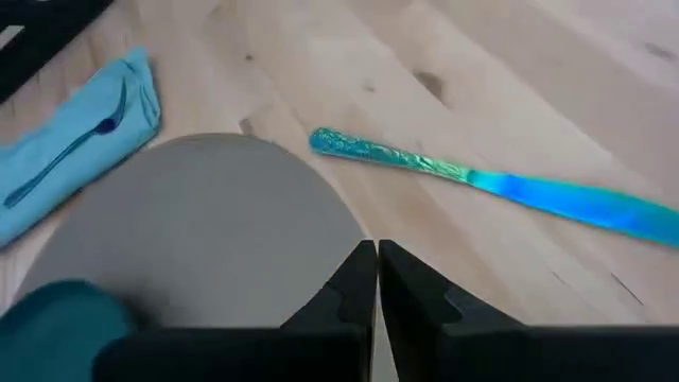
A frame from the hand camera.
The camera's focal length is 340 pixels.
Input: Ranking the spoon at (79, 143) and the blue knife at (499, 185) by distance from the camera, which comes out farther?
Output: Probably the spoon.
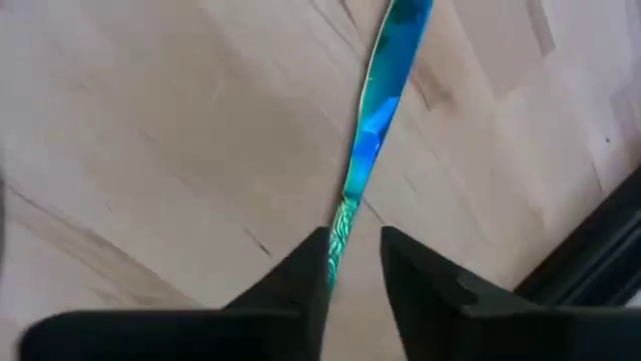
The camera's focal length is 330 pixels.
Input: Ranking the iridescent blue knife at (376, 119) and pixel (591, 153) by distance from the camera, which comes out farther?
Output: Probably pixel (591, 153).
